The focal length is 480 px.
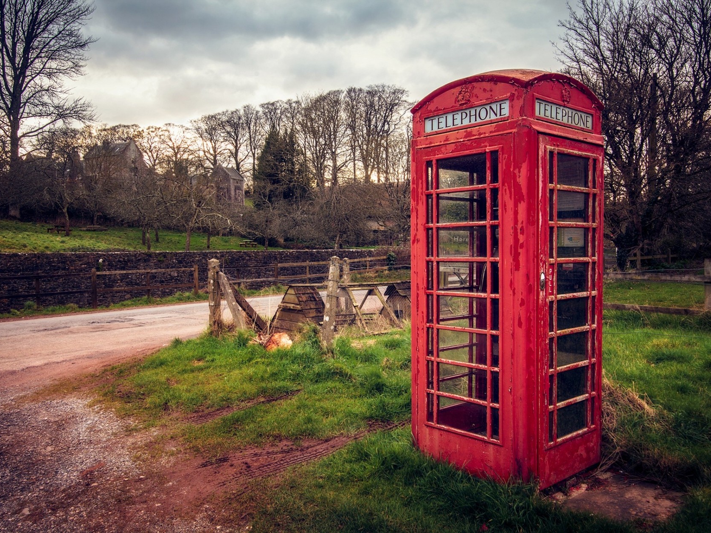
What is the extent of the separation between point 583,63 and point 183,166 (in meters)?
24.4

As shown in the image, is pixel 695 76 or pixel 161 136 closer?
pixel 695 76

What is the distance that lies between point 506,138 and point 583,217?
907 mm

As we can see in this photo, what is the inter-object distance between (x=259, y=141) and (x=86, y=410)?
4840 cm

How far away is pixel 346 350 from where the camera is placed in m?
6.85

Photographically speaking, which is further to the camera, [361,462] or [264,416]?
[264,416]

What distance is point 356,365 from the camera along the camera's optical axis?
21.0 ft

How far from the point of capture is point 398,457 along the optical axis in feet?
12.1

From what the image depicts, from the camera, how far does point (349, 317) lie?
370 inches

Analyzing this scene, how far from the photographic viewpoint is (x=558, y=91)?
3376 mm

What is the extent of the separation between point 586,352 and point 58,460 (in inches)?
178

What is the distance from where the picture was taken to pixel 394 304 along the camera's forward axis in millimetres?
10696

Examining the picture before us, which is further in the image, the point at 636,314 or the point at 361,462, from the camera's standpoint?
the point at 636,314

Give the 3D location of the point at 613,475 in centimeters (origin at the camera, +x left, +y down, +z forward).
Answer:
(-193, 156, 360)

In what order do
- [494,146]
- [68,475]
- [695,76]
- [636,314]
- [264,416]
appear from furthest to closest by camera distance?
1. [695,76]
2. [636,314]
3. [264,416]
4. [68,475]
5. [494,146]

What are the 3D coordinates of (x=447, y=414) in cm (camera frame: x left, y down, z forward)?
(-75, 121, 390)

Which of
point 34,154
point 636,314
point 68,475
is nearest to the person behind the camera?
point 68,475

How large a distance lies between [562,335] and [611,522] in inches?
45.8

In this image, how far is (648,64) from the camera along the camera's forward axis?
55.7ft

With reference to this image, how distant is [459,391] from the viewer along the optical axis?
3972mm

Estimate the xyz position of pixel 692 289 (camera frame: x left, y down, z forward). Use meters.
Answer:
(-11.18, 0.75, 15.98)

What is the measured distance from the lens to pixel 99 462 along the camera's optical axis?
4.11 m

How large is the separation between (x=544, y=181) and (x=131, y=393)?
5344mm
